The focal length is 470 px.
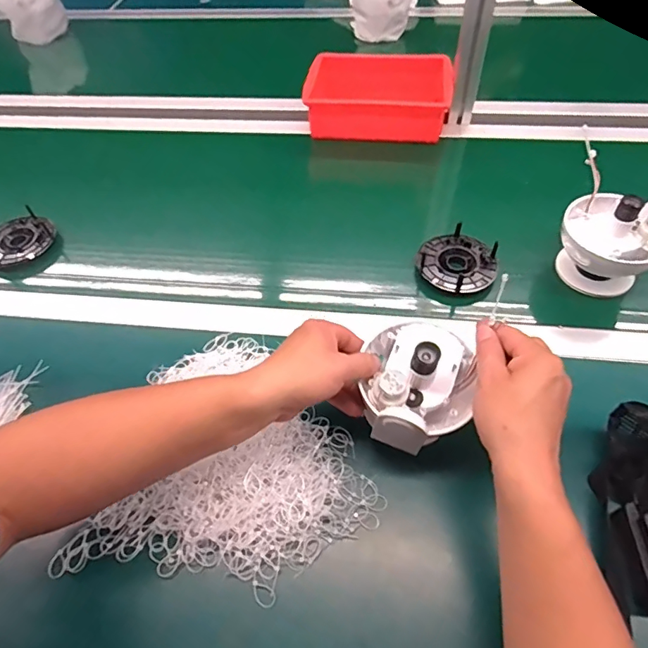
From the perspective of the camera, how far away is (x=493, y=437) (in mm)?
343

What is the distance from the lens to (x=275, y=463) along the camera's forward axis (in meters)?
0.442

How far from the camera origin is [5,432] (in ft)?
1.117

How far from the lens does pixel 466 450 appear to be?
18.00 inches

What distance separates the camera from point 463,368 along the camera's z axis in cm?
44.3

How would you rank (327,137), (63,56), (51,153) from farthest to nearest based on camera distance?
(63,56) > (51,153) > (327,137)

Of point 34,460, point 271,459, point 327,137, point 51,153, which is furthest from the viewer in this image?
point 51,153

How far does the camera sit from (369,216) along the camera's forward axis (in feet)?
3.128

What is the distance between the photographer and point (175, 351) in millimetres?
559

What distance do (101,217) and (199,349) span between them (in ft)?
1.815

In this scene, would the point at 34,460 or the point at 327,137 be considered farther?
the point at 327,137

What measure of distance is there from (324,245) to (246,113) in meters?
0.300

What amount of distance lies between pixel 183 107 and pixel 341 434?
0.756 meters

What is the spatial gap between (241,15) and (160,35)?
216 millimetres

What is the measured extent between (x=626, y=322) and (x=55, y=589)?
687mm

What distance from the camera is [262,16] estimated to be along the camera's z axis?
3.826 ft

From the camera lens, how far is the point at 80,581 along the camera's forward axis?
41.4 centimetres

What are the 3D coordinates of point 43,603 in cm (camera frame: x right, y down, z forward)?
(-24.1, 24.0, 40.0)

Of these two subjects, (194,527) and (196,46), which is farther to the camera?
(196,46)

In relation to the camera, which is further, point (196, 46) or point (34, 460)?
point (196, 46)

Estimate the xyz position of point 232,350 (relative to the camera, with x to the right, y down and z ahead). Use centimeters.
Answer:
(-10.8, 3.1, 54.8)

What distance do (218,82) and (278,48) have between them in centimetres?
18.8

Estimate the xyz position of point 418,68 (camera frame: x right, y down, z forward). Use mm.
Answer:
(165, -446, 814)
